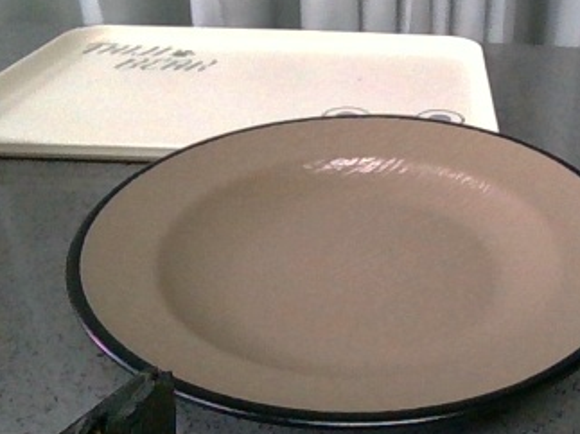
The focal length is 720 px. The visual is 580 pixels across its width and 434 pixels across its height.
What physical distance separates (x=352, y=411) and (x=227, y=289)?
0.125 meters

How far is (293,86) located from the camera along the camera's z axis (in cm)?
59.2

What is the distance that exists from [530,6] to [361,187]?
42.5 centimetres

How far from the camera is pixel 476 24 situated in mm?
685

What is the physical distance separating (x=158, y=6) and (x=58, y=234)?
1.463ft

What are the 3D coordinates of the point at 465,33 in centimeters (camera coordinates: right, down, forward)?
(17.4, -18.2, 69.4)

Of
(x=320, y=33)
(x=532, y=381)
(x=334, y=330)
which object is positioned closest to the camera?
(x=532, y=381)

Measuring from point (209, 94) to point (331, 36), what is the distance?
0.486ft

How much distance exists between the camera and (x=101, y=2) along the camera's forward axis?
2.479ft

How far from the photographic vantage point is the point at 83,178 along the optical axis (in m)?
0.459

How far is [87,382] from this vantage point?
0.295m

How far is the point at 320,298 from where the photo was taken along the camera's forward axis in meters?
0.309

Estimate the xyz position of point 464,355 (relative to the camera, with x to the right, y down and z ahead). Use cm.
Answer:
(6.5, 5.2, 26.1)

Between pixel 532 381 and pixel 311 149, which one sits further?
pixel 311 149

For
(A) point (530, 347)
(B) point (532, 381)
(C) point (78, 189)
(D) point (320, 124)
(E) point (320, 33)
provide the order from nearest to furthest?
(B) point (532, 381) → (A) point (530, 347) → (D) point (320, 124) → (C) point (78, 189) → (E) point (320, 33)

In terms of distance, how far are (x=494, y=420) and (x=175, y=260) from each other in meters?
0.147

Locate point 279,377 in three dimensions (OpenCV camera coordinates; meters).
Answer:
(-0.003, 0.050, 0.226)

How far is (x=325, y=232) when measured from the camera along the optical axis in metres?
0.350

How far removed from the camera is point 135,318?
0.852ft

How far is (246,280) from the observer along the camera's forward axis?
0.322 m

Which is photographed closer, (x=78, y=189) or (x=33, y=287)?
(x=33, y=287)

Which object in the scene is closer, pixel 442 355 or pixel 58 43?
pixel 442 355

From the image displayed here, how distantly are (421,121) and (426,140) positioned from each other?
1.4 centimetres
